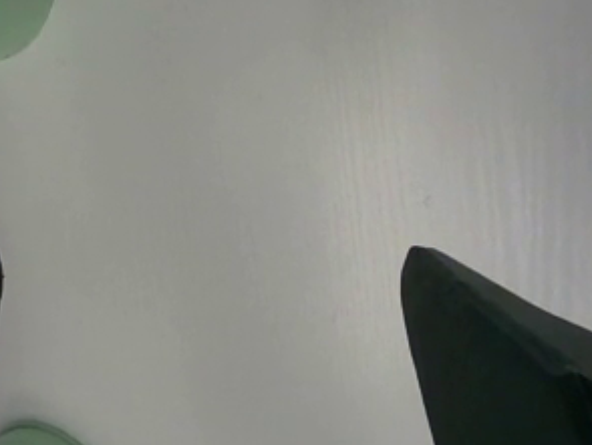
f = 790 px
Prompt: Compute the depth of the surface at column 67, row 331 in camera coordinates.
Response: 418 mm

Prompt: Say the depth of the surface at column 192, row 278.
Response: 371 mm

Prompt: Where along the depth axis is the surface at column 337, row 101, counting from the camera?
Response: 313 mm

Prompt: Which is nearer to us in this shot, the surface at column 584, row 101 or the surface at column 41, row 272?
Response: the surface at column 584, row 101

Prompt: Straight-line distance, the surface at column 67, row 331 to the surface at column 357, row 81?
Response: 216 mm

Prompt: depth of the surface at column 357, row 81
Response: 307 mm

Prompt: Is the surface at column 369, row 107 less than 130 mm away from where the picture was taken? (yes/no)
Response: no

